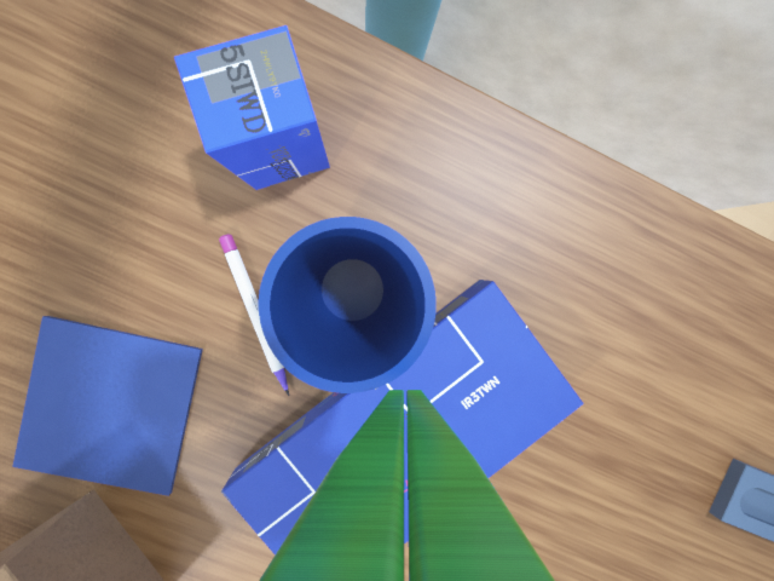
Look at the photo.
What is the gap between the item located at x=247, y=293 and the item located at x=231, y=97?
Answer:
Roughly 3 centimeters
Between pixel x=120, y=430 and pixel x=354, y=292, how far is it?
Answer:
Roughly 16 centimeters
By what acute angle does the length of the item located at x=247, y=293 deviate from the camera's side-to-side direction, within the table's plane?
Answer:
Roughly 69°
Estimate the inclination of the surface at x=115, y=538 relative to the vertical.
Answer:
Roughly 0°
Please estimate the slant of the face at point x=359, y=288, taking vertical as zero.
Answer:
Roughly 90°
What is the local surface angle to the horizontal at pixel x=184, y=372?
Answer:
Roughly 0°
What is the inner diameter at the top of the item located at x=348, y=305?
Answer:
Roughly 6 centimeters
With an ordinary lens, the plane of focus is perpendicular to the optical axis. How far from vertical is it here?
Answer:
Roughly 85°
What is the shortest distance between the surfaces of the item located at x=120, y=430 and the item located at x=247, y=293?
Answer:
Roughly 3 centimeters
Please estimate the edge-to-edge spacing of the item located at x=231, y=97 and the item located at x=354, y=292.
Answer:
Roughly 4 centimeters
